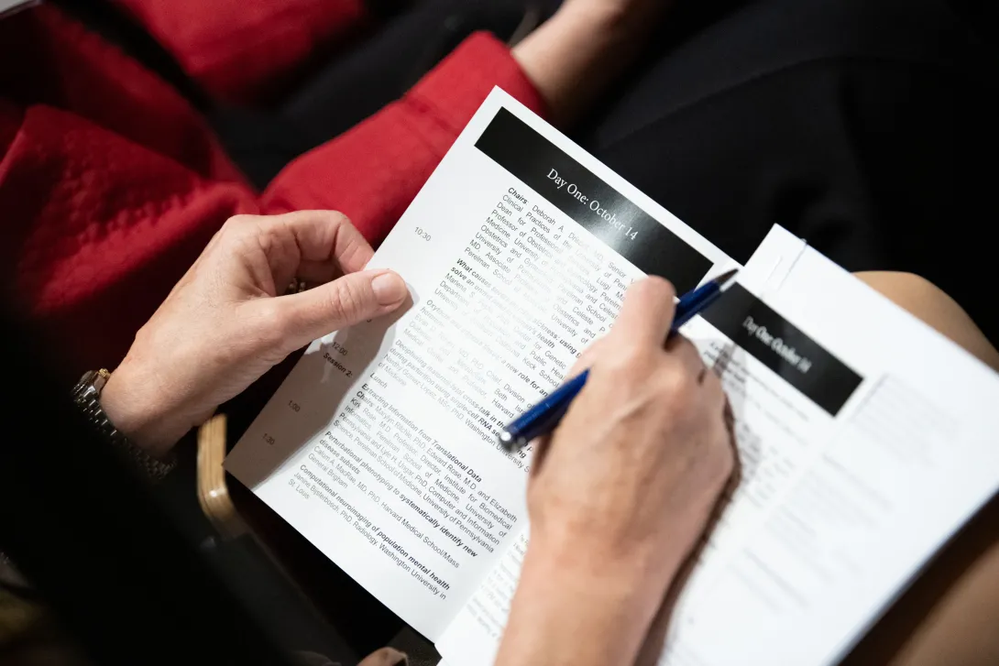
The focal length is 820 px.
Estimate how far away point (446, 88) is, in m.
0.483
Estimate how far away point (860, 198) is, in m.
0.436
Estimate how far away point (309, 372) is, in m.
0.452
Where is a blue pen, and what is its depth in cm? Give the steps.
Pixel: (574, 386)
Endpoints: (501, 445), (735, 272)
Size in pixels = √((735 - 501)² + (445 - 272)²) = 291 px
Real size ≈ 13.3 cm
Depth = focal length × real size / size in pixels = 820 × 13.3 / 291 = 37.5 cm
